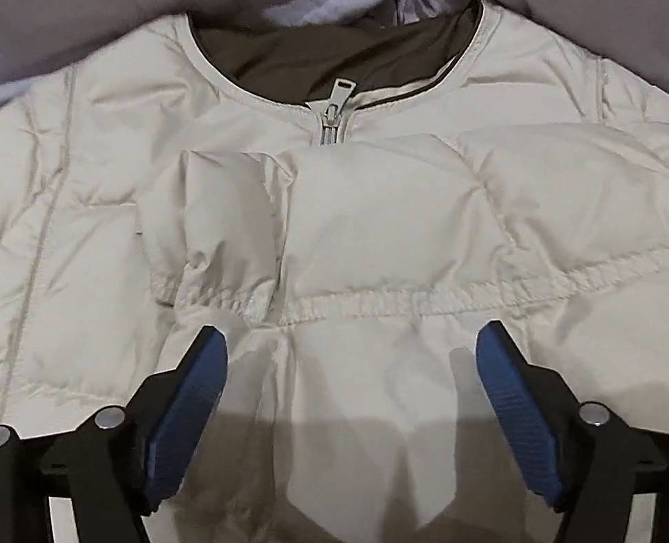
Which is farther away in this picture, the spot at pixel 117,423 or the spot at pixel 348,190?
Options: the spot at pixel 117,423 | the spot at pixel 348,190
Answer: the spot at pixel 348,190
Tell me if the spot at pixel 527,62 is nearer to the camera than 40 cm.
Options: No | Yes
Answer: Yes
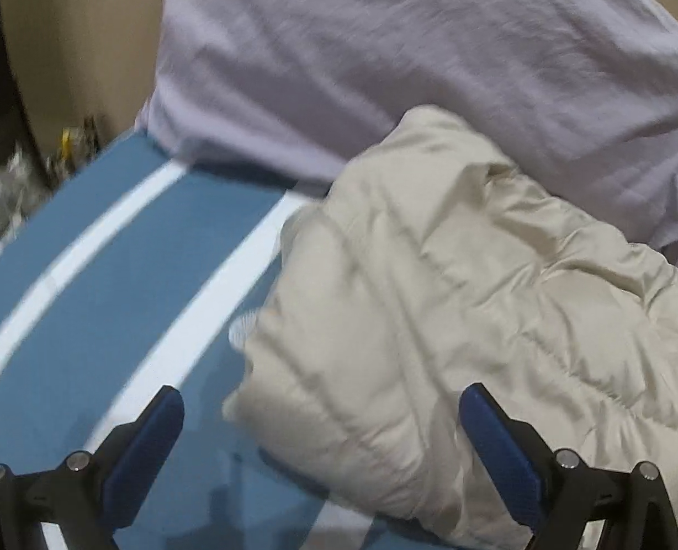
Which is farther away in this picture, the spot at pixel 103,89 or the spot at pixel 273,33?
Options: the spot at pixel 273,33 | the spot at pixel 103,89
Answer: the spot at pixel 103,89
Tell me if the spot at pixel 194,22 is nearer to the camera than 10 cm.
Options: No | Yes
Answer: No
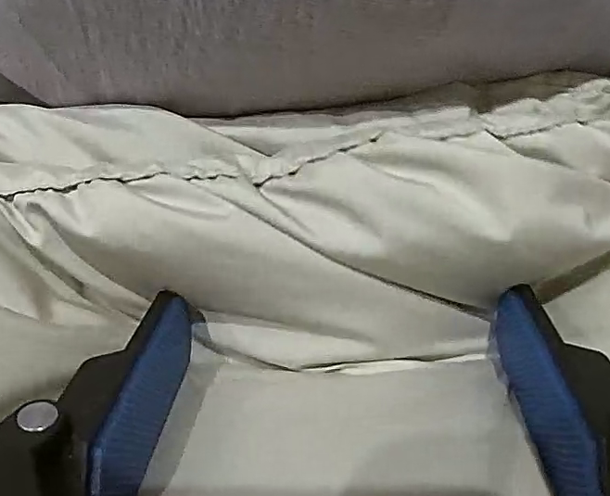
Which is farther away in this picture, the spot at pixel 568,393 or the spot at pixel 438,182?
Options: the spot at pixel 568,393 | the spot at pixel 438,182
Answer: the spot at pixel 438,182
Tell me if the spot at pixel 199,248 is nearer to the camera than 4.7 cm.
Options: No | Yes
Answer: No
